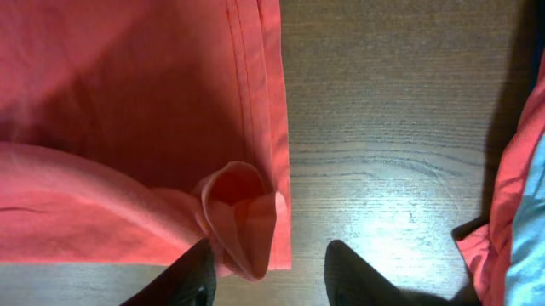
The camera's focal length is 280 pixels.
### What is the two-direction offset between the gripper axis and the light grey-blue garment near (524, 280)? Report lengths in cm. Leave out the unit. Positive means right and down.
17.8, 9.0

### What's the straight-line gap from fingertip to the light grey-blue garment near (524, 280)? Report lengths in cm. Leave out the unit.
21.0

